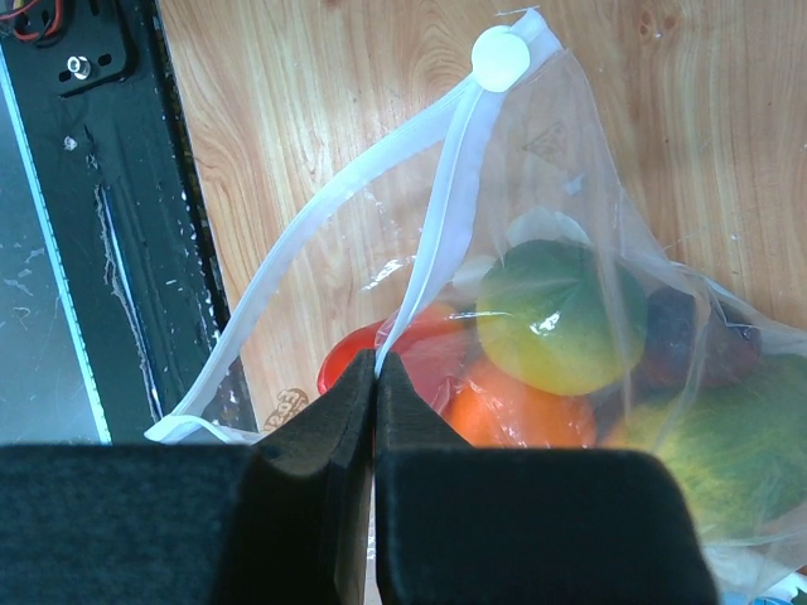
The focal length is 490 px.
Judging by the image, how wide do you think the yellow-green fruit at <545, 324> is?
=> Approx. 82 mm
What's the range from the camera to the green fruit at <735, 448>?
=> Approx. 213 mm
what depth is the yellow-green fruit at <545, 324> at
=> Approx. 237 mm
